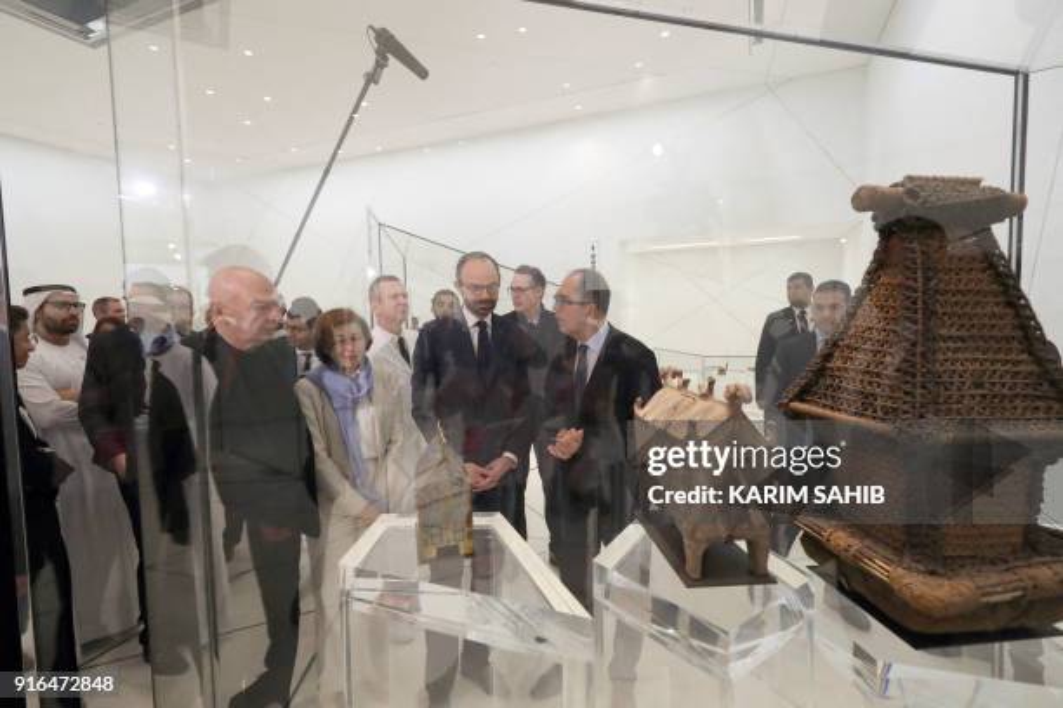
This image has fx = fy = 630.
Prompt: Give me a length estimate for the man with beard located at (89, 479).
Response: 4.8 feet.

